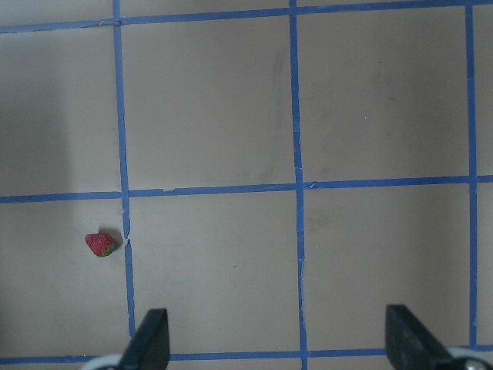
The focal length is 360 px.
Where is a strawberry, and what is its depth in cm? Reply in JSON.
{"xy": [102, 243], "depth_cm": 47.8}
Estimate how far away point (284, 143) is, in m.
0.49
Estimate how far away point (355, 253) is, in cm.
49.6
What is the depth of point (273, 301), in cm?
50.3
